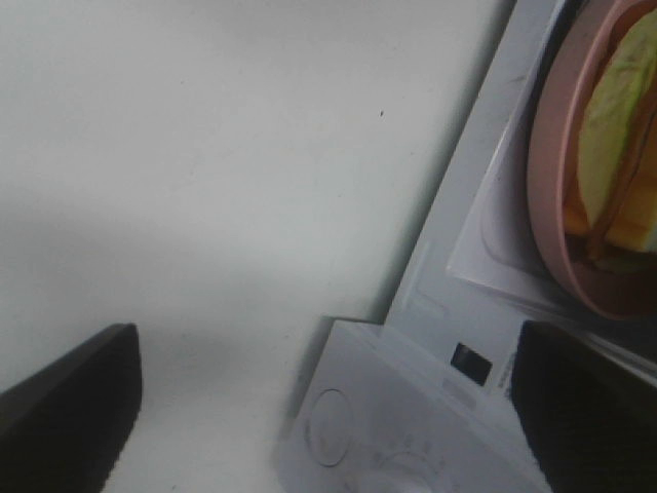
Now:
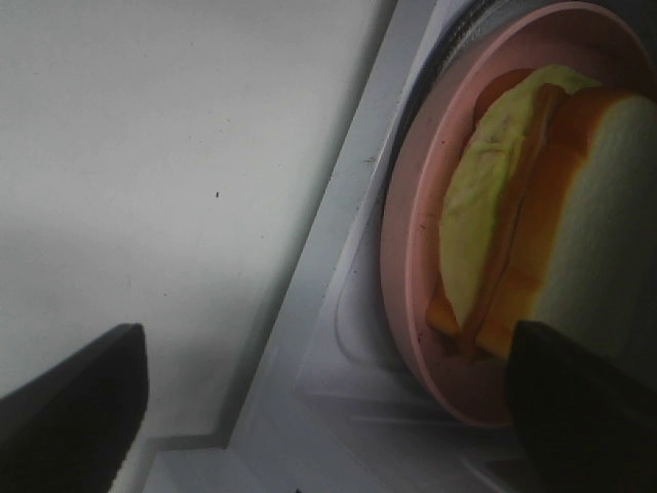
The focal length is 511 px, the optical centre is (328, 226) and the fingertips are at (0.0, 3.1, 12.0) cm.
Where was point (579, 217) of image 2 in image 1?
out of view
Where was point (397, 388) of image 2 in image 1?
[530, 289]
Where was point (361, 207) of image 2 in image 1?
[510, 120]
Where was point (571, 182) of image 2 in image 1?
out of view
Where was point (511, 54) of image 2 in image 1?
out of view
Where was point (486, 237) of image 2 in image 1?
[619, 146]
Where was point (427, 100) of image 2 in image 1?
[578, 20]
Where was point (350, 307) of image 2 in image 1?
[494, 212]
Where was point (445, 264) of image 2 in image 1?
[581, 171]
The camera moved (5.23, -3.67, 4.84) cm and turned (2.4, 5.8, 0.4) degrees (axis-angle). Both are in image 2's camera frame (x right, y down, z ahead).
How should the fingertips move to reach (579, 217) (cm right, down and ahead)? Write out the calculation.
Same point in image 1: out of view, so can't triangulate
Depth by eye ≈ 24.1 cm
Right of the camera = (x - centre x) × depth / focal length = (579 - 328) × 24.1 / 511 = 11.8 cm
Down from the camera = (y - centre y) × depth / focal length = (217 - 226) × 24.1 / 511 = -0.4 cm
Offset = (right, down, depth) - fingertips = (11.8, -0.4, 24.1) - (0.0, 3.1, 12.0) = (11.8, -3.5, 12.1) cm
Would closing now pinch that exact spot? no
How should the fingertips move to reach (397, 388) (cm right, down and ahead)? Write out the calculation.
Same point in image 1: (530, 289)
Lens distortion: small
Without the rotation = (530, 289) rotated by (-2.4, -5.8, -0.4) degrees = (474, 307)
Shift in y = 307 - 388 = -81 px
Pixels from centre = 307 - 226 = 81 px
Depth = (focal length × move down - pixels from centre × move ahead) / shift = (511 × (-3.67) - 81 × 4.84) / (-81) = (-1875.37 - 392.04) / (-81) = -2267.41 / (-81) = 28.0 cm
Right of the camera = (x - centre x) × depth / focal length = (397 - 328) × 28.0 / 511 = 3.8 cm
Down from the camera = (y - centre y) × depth / focal length = (388 - 226) × 28.0 / 511 = 8.9 cm
Offset = (right, down, depth) - fingertips = (3.8, 8.9, 28.0) - (0.0, 3.1, 12.0) = (3.8, 5.8, 16.0) cm
Would closing now pinch that exact spot? no
